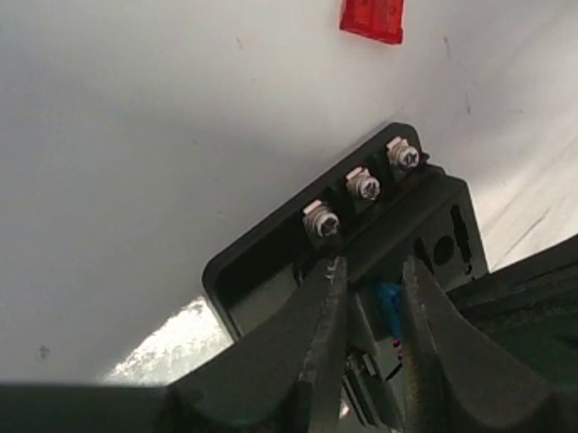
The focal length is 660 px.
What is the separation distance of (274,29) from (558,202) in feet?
0.477

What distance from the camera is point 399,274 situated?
162mm

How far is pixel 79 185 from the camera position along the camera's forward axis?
130mm

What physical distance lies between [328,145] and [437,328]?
76 mm

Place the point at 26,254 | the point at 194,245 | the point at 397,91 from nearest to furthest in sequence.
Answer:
1. the point at 26,254
2. the point at 194,245
3. the point at 397,91

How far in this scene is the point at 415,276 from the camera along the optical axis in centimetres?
13.5

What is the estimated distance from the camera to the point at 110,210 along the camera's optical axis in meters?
0.135

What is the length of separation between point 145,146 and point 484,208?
0.121 metres

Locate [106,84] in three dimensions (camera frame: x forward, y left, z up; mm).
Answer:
(129, 34, 25)

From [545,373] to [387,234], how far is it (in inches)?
1.93

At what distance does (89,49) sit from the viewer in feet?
0.412

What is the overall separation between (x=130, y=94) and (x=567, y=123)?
16.8 cm

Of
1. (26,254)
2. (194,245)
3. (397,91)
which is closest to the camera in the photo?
(26,254)

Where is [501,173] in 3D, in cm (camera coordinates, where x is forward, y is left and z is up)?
(21.3, -7.1, 1.4)

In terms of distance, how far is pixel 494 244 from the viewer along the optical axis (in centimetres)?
22.0

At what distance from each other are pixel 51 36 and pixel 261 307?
0.074 meters

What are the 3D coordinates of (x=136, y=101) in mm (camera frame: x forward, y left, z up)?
(133, 29, 23)

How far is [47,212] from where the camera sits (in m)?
0.128

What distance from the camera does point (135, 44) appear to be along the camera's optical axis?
0.427ft

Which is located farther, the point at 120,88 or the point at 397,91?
the point at 397,91

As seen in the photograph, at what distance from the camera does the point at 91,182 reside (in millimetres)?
131

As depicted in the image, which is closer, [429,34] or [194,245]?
[194,245]

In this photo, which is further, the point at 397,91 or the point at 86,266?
the point at 397,91
